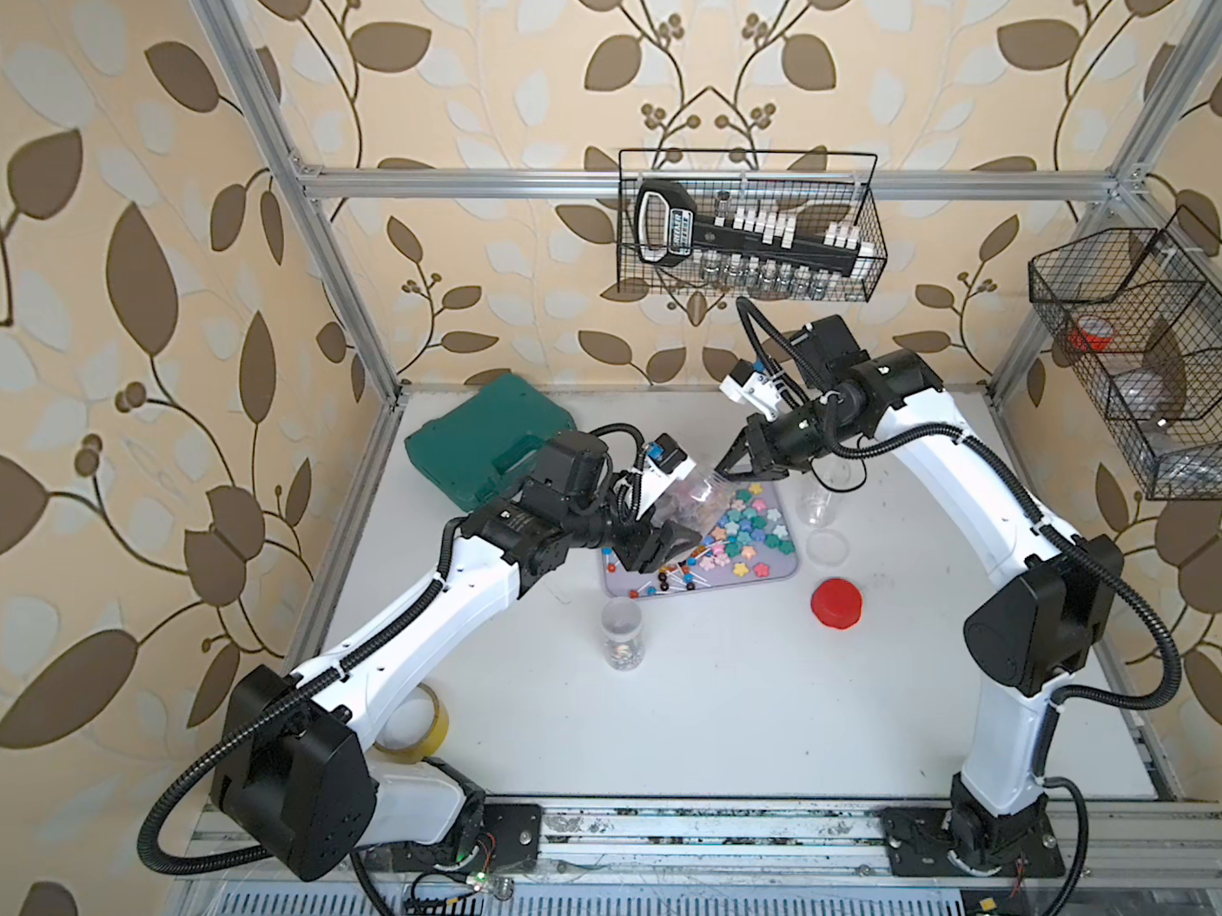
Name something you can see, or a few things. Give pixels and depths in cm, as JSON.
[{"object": "open clear jar of candies", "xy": [622, 621], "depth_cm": 84.6}, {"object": "clear jar lid", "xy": [828, 548], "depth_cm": 101.2}, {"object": "red lidded jar in basket", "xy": [1094, 335], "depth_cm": 82.5}, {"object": "black socket set holder", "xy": [762, 249], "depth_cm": 84.9}]
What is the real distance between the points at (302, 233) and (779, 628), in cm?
93.4
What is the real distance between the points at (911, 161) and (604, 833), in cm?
98.5
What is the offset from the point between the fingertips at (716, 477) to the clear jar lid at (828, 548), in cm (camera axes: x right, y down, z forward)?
20.0, 12.1, 22.2
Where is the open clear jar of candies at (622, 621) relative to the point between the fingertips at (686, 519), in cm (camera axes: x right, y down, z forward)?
-8.2, 14.2, 6.9
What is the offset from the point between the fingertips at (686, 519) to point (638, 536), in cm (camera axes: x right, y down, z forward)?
-5.6, 0.9, -8.8
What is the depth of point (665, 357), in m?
1.198
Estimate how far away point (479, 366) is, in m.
1.226
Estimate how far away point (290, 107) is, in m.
0.875
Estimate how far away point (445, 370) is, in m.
1.228
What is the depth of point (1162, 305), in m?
0.818
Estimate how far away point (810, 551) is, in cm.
100.4
